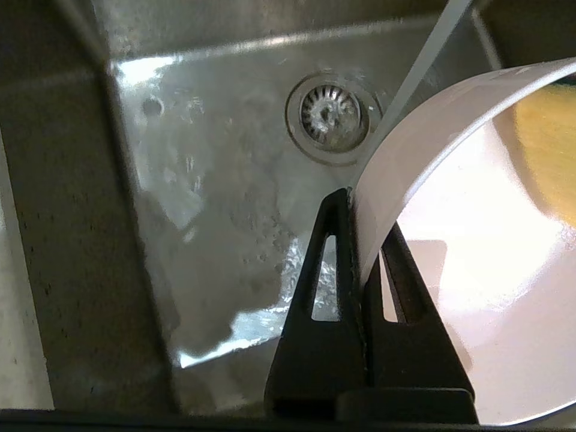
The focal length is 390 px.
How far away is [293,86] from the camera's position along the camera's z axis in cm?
44.9

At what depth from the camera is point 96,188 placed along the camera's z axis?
0.323 meters

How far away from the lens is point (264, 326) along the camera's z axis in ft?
1.294

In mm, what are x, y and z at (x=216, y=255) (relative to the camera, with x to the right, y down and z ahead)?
(-71, 40, 404)

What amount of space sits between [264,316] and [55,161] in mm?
230

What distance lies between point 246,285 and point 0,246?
0.775 ft

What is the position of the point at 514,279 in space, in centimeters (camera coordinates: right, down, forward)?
(9.6, 2.7, 15.9)

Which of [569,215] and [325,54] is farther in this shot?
[325,54]

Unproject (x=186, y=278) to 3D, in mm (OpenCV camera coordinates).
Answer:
(-100, 63, 396)

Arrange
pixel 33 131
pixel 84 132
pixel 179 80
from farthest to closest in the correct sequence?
pixel 179 80, pixel 84 132, pixel 33 131

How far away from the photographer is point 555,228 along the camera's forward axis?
0.505ft

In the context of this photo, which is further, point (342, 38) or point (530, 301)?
point (342, 38)

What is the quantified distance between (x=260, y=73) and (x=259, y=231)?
0.180m

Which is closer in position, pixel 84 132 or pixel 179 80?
pixel 84 132

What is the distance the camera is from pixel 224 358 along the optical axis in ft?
1.262

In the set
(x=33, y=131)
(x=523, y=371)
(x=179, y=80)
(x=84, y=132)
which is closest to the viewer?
(x=523, y=371)

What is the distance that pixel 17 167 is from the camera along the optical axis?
8.37 inches

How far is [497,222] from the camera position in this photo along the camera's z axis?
0.521ft

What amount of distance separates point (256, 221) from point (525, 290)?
0.956 ft

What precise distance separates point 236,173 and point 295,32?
7.01 inches

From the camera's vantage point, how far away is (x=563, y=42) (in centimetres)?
39.4

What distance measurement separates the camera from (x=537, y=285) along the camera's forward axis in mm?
155

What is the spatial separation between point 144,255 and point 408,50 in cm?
38.2
